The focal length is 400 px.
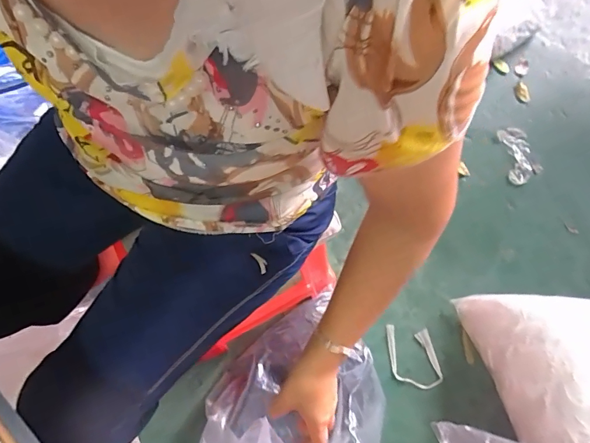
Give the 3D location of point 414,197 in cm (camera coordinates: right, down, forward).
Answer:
(10.2, -2.0, 34.0)

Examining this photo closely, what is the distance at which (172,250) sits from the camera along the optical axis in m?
0.45

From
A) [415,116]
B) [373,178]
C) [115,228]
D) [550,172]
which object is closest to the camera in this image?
[415,116]

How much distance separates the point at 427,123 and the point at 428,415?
2.887 ft

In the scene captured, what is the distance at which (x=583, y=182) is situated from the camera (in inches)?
41.15

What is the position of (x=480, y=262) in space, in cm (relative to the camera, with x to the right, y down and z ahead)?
(47.1, 10.3, 101.3)

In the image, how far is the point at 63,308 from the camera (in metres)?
0.59

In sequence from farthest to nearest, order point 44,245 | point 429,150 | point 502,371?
point 502,371 > point 44,245 > point 429,150

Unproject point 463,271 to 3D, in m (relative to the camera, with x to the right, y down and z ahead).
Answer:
(0.423, 0.126, 0.998)

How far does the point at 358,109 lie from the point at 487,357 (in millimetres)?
882

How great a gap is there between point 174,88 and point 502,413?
0.98 m

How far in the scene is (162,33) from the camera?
20.5 cm

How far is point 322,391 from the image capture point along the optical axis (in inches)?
17.23

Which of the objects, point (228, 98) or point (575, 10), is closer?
point (228, 98)

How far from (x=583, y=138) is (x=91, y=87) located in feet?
4.01

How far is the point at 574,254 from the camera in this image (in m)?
1.03

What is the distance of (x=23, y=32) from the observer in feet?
0.80

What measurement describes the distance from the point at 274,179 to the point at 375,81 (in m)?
0.19

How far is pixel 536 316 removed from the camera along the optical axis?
0.83 m

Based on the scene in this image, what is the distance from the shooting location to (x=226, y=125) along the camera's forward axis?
9.63 inches

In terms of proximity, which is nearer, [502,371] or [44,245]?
[44,245]

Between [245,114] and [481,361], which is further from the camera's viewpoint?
[481,361]

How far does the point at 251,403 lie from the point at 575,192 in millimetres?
970
